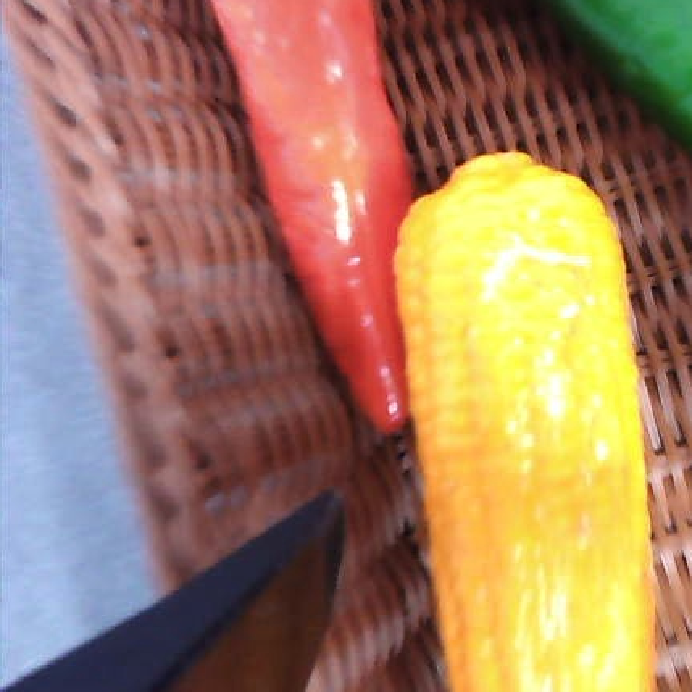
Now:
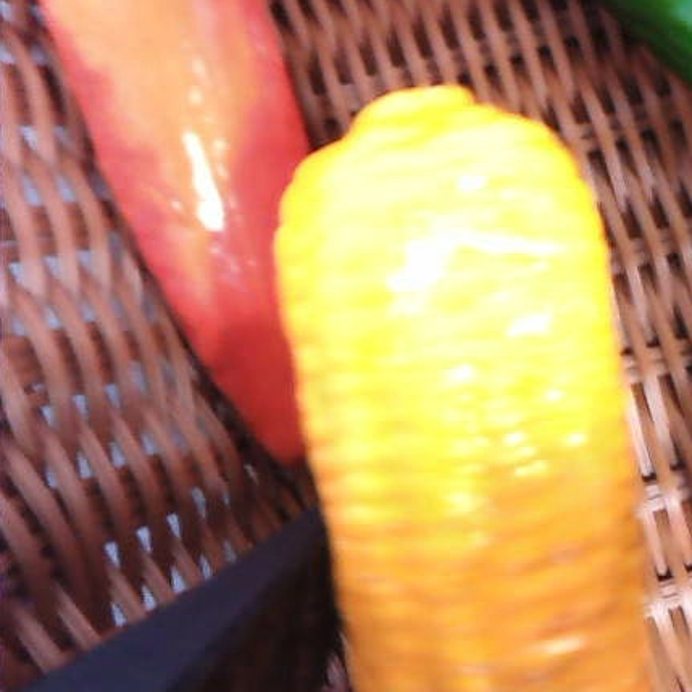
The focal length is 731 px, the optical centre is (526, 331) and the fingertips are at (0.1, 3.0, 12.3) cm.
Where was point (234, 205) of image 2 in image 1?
[364, 232]
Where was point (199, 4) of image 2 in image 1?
[350, 91]
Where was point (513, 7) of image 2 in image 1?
[559, 94]
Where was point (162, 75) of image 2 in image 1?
[322, 138]
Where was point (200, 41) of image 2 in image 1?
[351, 117]
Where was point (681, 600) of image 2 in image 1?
[684, 550]
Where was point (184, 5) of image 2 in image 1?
[342, 92]
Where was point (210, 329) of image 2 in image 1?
[339, 322]
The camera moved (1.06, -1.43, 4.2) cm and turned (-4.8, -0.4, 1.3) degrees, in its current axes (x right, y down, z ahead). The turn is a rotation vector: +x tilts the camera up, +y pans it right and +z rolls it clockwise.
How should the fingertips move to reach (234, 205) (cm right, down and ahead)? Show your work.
Same point in image 1: (364, 232)
Lens distortion: small
With the camera's turn undone = (364, 232) rotated by (4.8, 0.4, -1.3) degrees = (364, 173)
Parallax in x = 364 - 234 = 130 px
Pixels from centre = 364 - 526 = -162 px
Depth = (focal length × move right - pixels from centre × move ahead) / parallax = (731 × 1.06 - (-162) × 4.2) / 130 = (774.86 - (-680.4)) / 130 = 1455.26 / 130 = 11.2 cm
Right of the camera = (x - centre x) × depth / focal length = (234 - 526) × 11.2 / 731 = -4.5 cm
Down from the camera = (y - centre y) × depth / focal length = (205 - 331) × 11.2 / 731 = -1.9 cm
From the fingertips = (right, down, depth) - fingertips = (-4.5, -1.9, 11.2) - (0.1, 3.0, 12.3) = (-4.6, -4.9, -1.1) cm
Would the fingertips close on that exact spot? no
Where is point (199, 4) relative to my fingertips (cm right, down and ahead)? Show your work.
Same point in image 1: (350, 91)
Lens distortion: small
With the camera's turn undone = (350, 91) rotated by (4.8, 0.4, -1.3) degrees = (344, 26)
Parallax in x = 344 - 199 = 145 px
Pixels from centre = 344 - 526 = -182 px
Depth = (focal length × move right - pixels from centre × move ahead) / parallax = (731 × 1.06 - (-182) × 4.2) / 145 = (774.86 - (-764.4)) / 145 = 1539.26 / 145 = 10.6 cm
Right of the camera = (x - centre x) × depth / focal length = (199 - 526) × 10.6 / 731 = -4.7 cm
Down from the camera = (y - centre y) × depth / focal length = (4 - 331) × 10.6 / 731 = -4.7 cm
From the fingertips = (right, down, depth) - fingertips = (-4.7, -4.7, 10.6) - (0.1, 3.0, 12.3) = (-4.8, -7.7, -1.7) cm
Would the fingertips close on that exact spot? no
